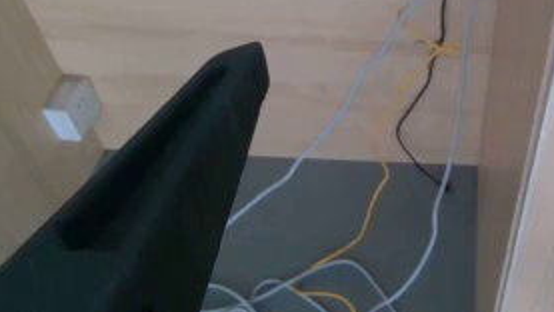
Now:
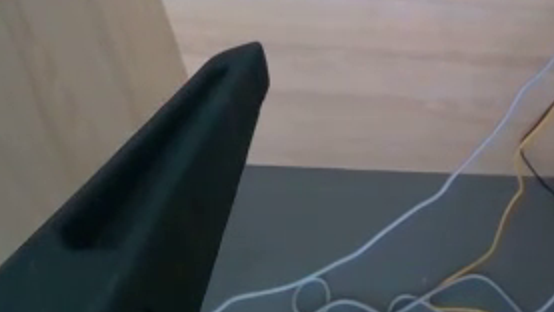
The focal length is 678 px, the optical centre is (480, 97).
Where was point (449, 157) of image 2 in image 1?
[330, 143]
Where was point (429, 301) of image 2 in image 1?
[294, 285]
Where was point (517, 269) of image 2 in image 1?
[388, 255]
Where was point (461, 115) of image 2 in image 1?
[334, 100]
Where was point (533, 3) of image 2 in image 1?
out of view
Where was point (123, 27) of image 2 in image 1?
out of view
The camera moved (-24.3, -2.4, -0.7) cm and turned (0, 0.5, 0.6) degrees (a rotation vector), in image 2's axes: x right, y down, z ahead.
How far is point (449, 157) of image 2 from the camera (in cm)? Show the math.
Same point in image 1: (330, 143)
Lens distortion: small
With the camera's turn undone = (330, 143) rotated by (0, -0.5, -0.6) degrees = (324, 145)
Shift in x = 324 − 449 = -125 px
Pixels from centre = 324 − 480 = -156 px
Depth = (focal length × move right − pixels from centre × move ahead) ÷ shift = (678 × (-24.3) − (-156) × (-0.7)) ÷ (-125) = (-16475.4 − 109.2) ÷ (-125) = -16584.6 ÷ (-125) = 132.7 cm
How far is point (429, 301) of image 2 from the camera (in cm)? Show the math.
Same point in image 1: (294, 285)
Lens distortion: small
With the camera's turn undone = (294, 285) rotated by (0, -0.5, -0.6) degrees = (290, 287)
Shift in x = 290 − 429 = -139 px
Pixels from centre = 290 − 480 = -190 px
Depth = (focal length × move right − pixels from centre × move ahead) ÷ shift = (678 × (-24.3) − (-190) × (-0.7)) ÷ (-139) = (-16475.4 − 133) ÷ (-139) = -16608.4 ÷ (-139) = 119.5 cm
